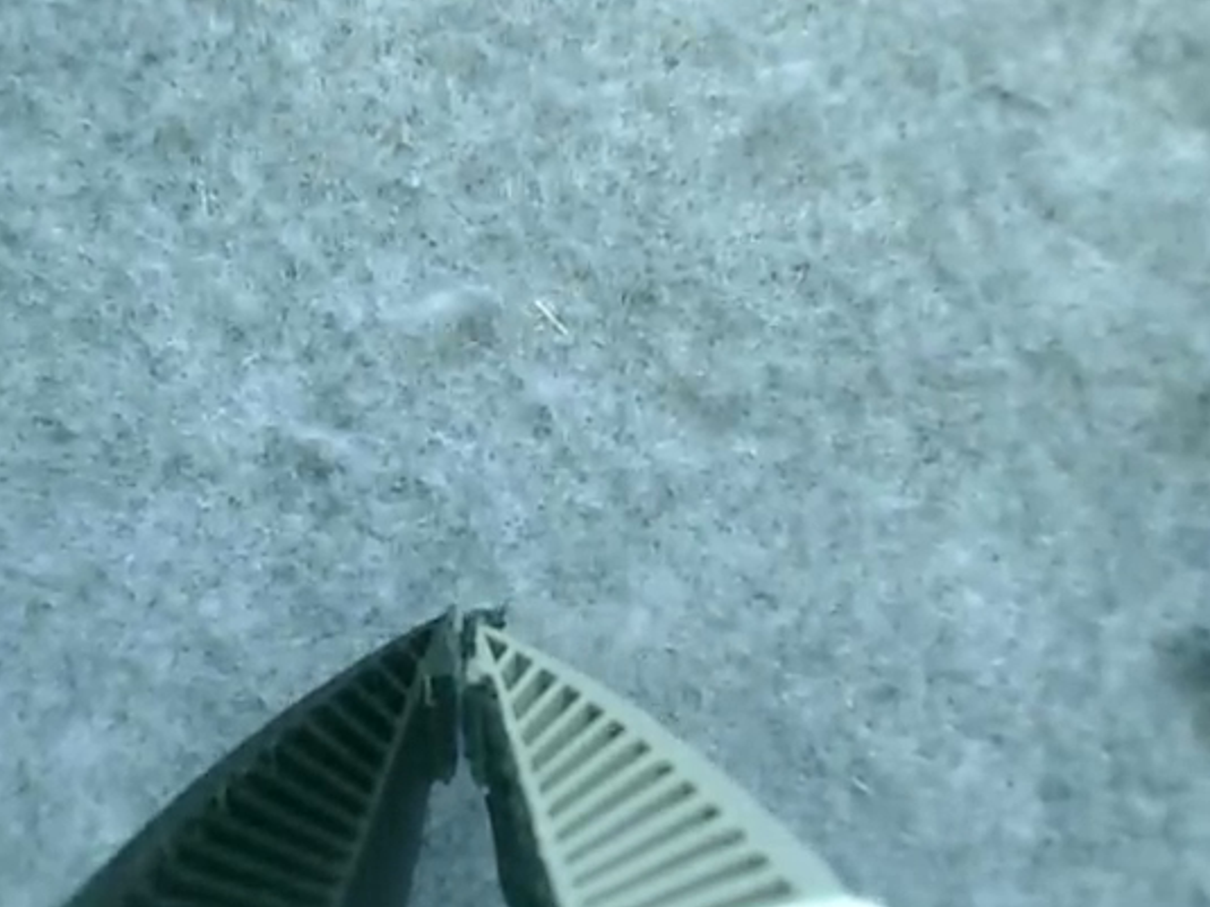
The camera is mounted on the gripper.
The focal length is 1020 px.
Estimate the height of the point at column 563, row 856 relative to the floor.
It's 0.047 metres up.
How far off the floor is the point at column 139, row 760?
Its height is 0.000 metres.
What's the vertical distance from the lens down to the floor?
It's 0.139 metres up.
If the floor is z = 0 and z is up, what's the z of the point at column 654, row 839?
Its height is 0.045 metres.
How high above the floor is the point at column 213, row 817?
It's 0.044 metres up.
